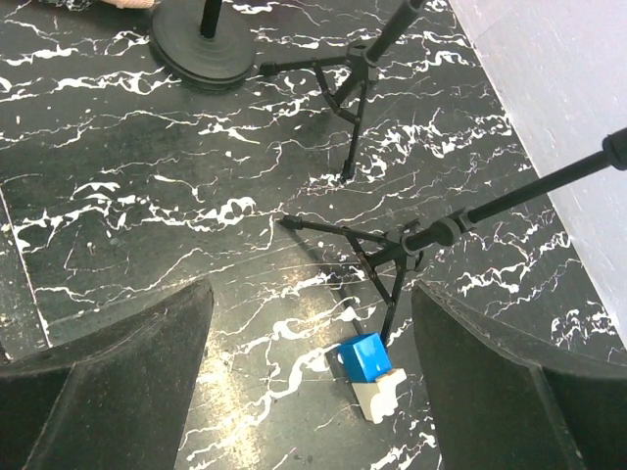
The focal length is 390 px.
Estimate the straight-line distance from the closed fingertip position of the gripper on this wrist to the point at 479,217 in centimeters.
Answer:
18.9

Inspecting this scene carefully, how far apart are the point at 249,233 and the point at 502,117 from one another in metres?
0.503

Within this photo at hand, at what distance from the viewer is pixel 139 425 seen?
0.088m

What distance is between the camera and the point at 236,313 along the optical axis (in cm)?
35.6

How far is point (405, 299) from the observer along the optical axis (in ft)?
1.459

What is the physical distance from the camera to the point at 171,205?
36.0 cm

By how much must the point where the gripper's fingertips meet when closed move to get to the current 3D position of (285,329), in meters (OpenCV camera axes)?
(-0.026, 0.068, 0.223)

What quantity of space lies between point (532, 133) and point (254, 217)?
512mm

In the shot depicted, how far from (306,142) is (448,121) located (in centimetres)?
25.4

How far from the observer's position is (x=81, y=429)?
0.066 meters

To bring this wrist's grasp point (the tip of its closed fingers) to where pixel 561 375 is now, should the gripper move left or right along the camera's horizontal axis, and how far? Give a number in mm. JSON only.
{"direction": "right", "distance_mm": 40}

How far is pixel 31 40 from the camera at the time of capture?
0.350 meters

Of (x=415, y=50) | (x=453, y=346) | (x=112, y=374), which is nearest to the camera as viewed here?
(x=112, y=374)

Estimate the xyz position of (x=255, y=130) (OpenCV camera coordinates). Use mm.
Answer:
(-65, -120, 425)

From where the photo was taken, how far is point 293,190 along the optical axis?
423 millimetres

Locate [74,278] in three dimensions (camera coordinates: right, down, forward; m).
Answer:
(-0.194, 0.032, 0.309)

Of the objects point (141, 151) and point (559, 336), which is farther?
point (559, 336)

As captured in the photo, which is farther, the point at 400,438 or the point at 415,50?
the point at 415,50

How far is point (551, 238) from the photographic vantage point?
1.978 ft

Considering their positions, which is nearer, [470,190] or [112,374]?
[112,374]

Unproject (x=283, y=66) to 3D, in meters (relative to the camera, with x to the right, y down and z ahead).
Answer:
(-0.035, -0.200, 0.442)

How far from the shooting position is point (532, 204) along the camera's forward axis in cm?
60.9

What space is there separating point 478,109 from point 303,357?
498 mm

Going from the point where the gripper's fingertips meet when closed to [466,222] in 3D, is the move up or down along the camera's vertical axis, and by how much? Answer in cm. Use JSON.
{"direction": "up", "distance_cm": 3.2}

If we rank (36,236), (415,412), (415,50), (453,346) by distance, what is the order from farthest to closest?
(415,50), (415,412), (36,236), (453,346)

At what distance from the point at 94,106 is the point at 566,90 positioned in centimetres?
64.0

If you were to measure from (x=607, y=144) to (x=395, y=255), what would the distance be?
0.635ft
